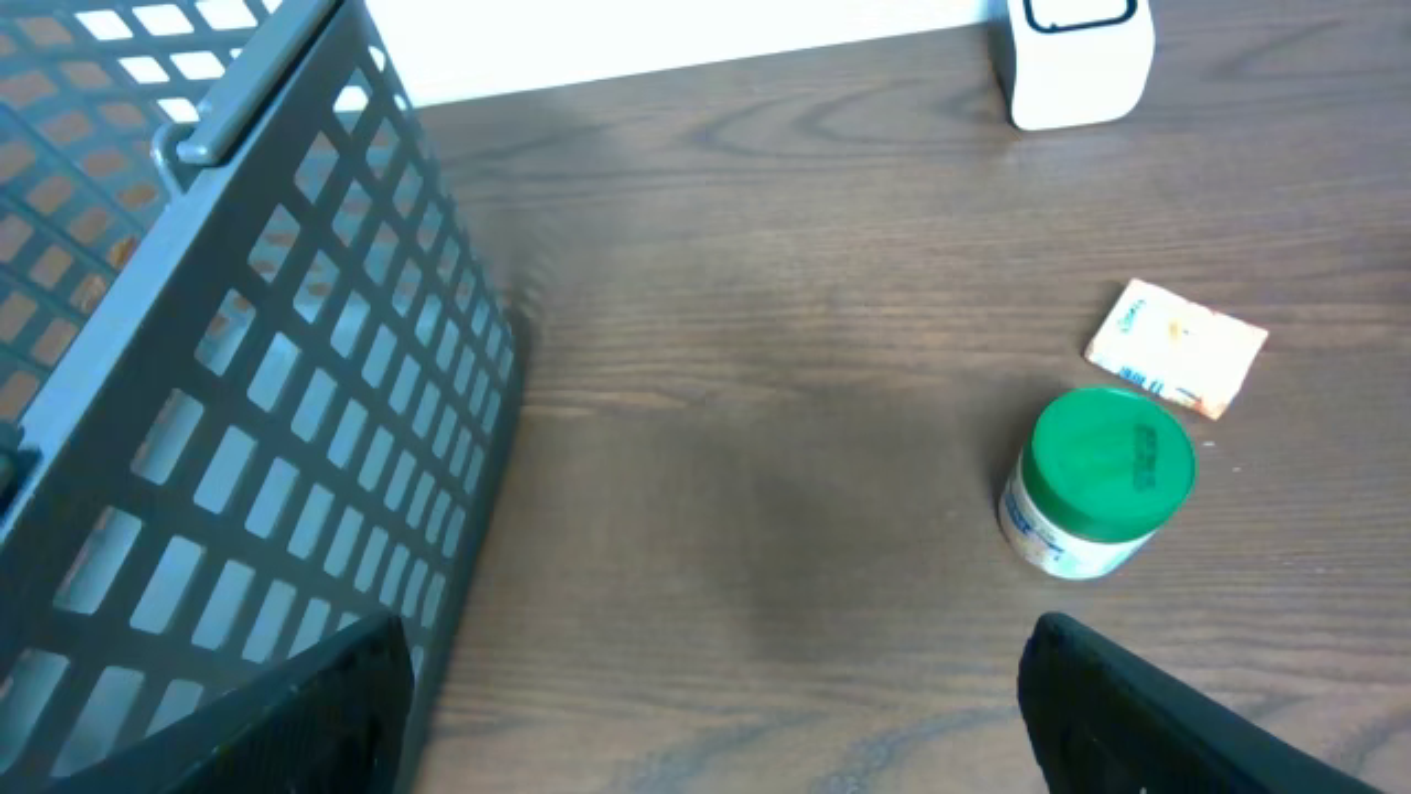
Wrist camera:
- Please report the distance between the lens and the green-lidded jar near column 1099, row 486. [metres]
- 0.303 metres
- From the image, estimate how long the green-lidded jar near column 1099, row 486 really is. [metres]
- 0.096 metres
